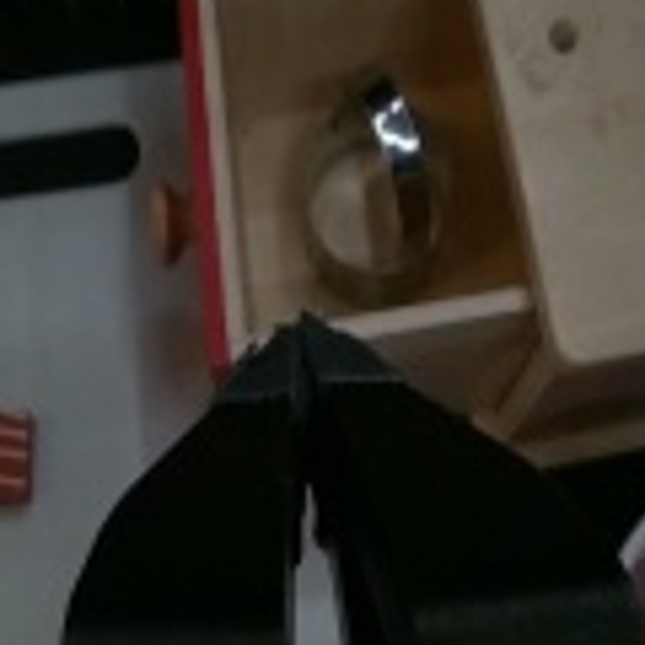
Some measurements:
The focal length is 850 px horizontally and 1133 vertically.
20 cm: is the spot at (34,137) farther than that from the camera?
yes

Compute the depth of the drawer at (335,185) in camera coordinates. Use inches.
About 12.7 in.

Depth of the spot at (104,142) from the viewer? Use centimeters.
That's 35.4 cm.

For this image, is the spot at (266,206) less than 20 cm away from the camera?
no

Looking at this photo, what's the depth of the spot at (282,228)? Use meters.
Maybe 0.340 m.

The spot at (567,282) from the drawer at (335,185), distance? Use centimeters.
Approximately 11.0 cm.

